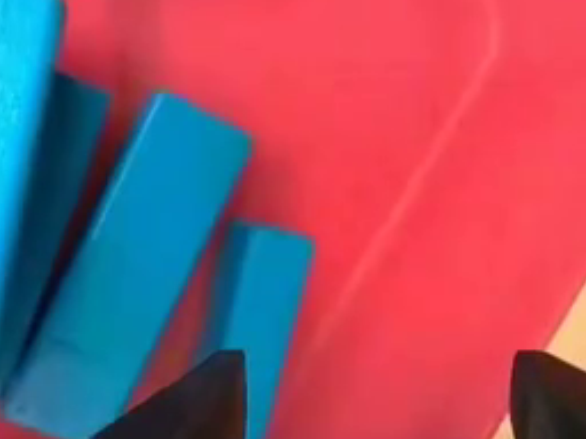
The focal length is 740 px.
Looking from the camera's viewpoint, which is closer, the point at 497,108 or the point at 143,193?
the point at 143,193

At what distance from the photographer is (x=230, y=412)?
0.089 meters

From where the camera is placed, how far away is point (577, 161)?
0.148 metres

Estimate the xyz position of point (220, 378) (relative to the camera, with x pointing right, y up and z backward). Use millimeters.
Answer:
(-9, -20, -92)

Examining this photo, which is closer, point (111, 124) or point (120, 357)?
point (120, 357)

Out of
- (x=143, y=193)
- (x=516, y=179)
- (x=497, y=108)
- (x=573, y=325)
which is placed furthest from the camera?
(x=573, y=325)

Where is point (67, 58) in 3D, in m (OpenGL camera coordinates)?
(-0.048, 0.034, -0.161)

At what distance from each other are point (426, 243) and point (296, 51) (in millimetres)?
55

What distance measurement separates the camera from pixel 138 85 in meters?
0.167

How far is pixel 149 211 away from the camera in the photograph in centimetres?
13.7

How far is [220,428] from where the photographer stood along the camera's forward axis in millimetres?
84

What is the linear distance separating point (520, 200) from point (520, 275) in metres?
0.021

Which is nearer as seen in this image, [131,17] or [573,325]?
[131,17]

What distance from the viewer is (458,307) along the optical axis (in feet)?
0.501

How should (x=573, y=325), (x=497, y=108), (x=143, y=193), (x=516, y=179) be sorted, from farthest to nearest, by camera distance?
(x=573, y=325)
(x=497, y=108)
(x=516, y=179)
(x=143, y=193)

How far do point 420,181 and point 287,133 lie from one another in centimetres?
3.7

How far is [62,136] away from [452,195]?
0.092 meters

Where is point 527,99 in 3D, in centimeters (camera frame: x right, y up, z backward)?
(5.5, 2.8, -17.4)

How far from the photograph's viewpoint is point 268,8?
0.574 feet

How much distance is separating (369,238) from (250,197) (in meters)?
0.033

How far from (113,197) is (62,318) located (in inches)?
0.94

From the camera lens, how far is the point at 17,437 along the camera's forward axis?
16.5 centimetres

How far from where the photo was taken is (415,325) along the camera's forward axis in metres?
0.162
